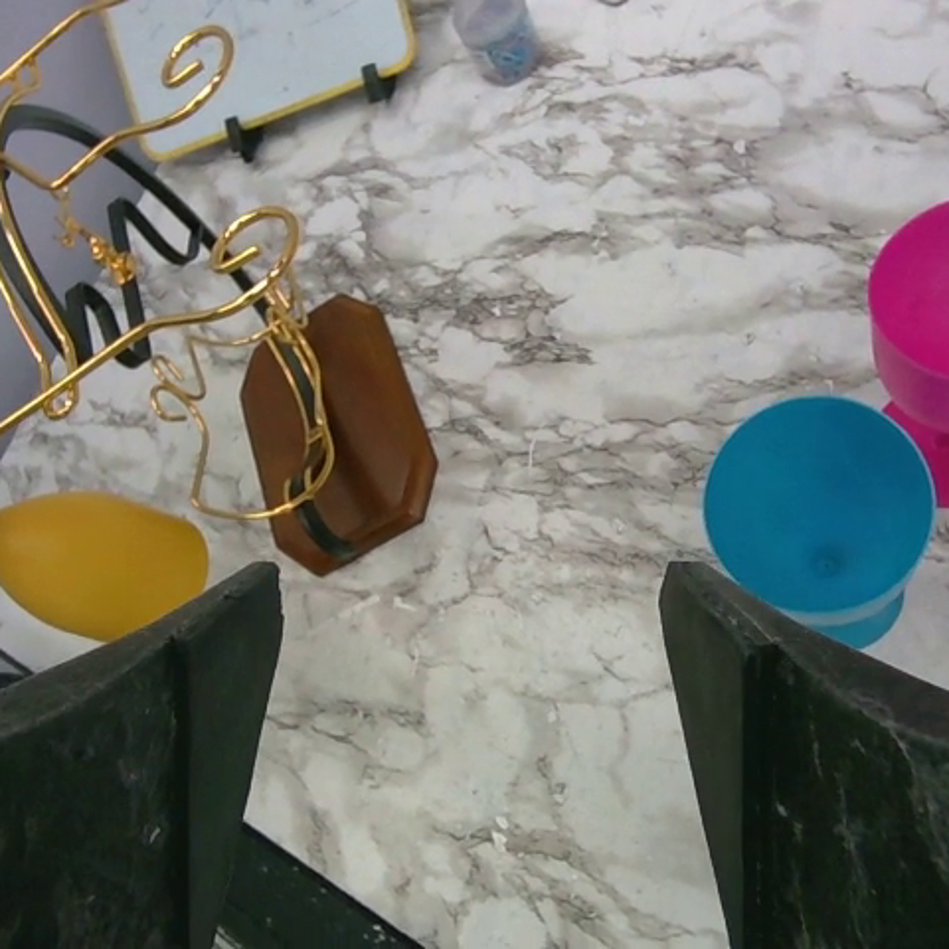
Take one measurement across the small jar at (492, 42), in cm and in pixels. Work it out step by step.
Real size ≈ 5.9 cm
Edges: (463, 42), (536, 42)
Apparent size = 536 - 463 = 73 px
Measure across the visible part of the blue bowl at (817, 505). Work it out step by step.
Real size ≈ 8.0 cm
Edges: (717, 455), (921, 557)
Apparent size = sqrt((921 - 717)^2 + (557 - 455)^2) = 228 px
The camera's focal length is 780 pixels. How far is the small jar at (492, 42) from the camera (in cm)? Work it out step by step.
Depth = focal length * real size / apparent size = 780 * 5.9 / 73 = 63.0 cm
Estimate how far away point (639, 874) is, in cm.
41.9
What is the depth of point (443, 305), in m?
0.596
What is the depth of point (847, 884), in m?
0.074
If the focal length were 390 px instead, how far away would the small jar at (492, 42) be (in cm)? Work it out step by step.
Depth = focal length * real size / apparent size = 390 * 5.9 / 73 = 31.5 cm
